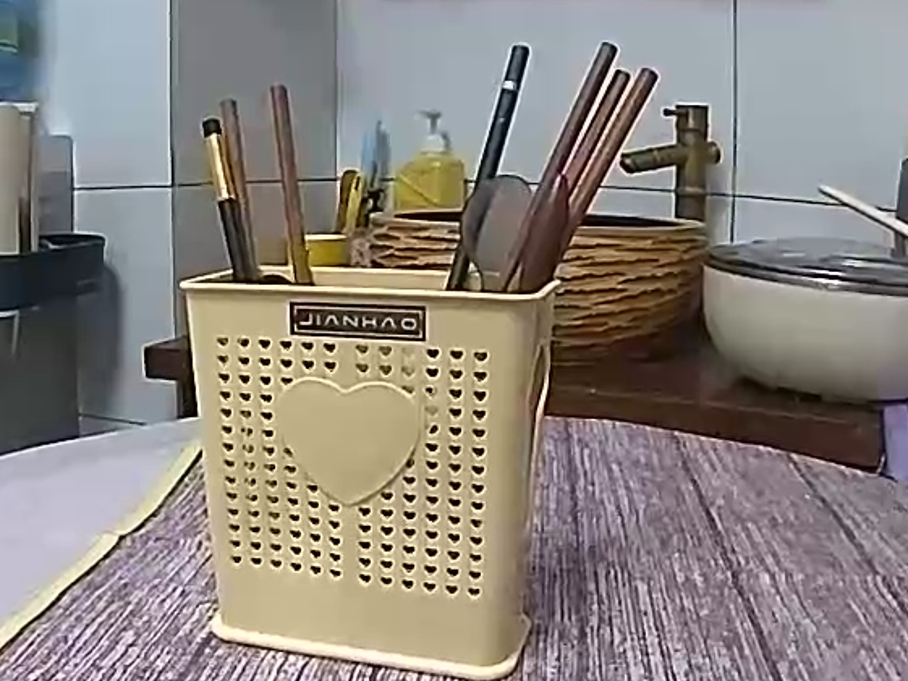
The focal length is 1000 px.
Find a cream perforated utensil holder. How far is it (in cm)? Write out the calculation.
Position in the image: (368, 405)
Opposite edges: (204, 463), (531, 478)
Size in the image = sqrt((531 - 204)**2 + (478 - 463)**2) = 327 px
True size ~ 13.2 cm
Distance = focal length * true size / size in the image = 1000 * 13.2 / 327 = 40.4 cm
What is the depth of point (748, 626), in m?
0.42
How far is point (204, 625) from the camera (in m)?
0.44
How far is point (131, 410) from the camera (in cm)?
125.0
